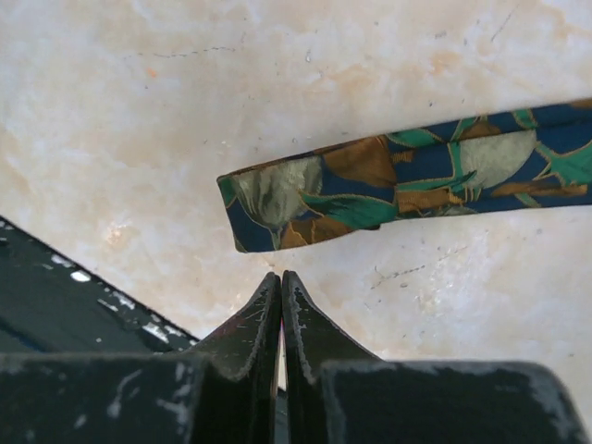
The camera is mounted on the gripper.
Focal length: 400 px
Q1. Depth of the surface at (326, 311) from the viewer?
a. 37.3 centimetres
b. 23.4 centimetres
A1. b

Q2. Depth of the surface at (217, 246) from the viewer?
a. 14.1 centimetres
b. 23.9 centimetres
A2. b

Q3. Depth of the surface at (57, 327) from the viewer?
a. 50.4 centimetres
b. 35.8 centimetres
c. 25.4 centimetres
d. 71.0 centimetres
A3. c

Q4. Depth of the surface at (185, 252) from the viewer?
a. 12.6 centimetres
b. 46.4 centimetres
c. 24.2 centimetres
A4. c

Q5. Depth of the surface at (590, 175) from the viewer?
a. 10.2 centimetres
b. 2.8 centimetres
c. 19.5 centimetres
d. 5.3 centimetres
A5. c

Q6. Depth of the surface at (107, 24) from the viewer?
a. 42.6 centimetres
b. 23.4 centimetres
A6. b

